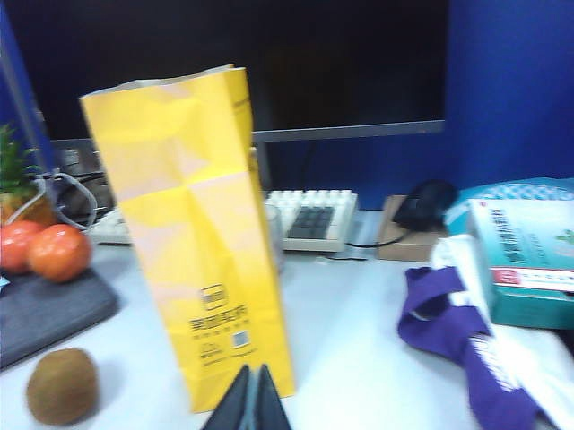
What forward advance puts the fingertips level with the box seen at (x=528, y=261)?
21.6 centimetres
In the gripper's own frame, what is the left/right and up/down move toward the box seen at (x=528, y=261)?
right 20.4 centimetres and down 13.3 centimetres
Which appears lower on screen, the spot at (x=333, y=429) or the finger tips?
the spot at (x=333, y=429)
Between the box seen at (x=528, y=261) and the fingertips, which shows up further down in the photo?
the fingertips
